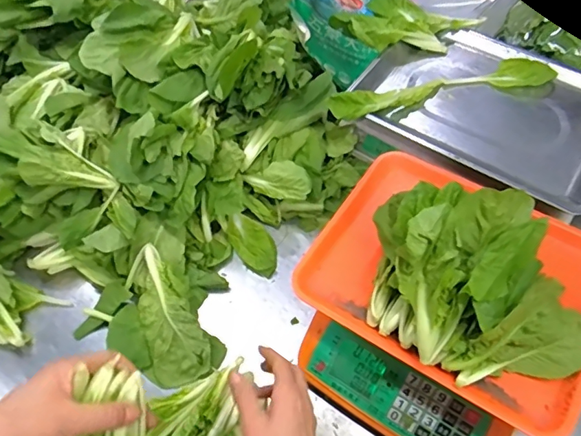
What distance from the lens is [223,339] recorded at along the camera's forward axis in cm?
60.3

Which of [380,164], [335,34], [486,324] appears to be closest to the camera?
[486,324]

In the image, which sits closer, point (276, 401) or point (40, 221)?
point (276, 401)

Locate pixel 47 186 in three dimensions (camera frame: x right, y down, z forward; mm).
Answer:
(-293, -39, 611)

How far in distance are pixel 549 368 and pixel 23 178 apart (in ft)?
1.99

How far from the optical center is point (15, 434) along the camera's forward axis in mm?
330

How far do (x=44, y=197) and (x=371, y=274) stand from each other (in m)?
0.41

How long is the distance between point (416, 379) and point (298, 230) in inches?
10.24

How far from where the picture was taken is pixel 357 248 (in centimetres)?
53.4

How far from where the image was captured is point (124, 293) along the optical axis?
60.9cm

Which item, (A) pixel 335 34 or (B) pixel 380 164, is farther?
(A) pixel 335 34

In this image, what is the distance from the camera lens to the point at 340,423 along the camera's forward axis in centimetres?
53.5

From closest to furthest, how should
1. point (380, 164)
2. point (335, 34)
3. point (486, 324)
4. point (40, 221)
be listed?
point (486, 324) < point (380, 164) < point (40, 221) < point (335, 34)

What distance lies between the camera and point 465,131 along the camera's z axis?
0.64 metres

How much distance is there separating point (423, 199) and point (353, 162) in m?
0.22

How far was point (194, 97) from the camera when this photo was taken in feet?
2.06

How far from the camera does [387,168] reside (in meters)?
0.58

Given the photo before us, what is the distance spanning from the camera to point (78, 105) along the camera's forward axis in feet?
2.20

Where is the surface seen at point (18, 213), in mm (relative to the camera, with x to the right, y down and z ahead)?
(-342, -6, 639)

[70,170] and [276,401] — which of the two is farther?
[70,170]

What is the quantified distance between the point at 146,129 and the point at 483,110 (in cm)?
43.5

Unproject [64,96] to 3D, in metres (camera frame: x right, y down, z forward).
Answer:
(-0.297, -0.160, 0.665)

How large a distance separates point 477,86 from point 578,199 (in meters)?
0.21
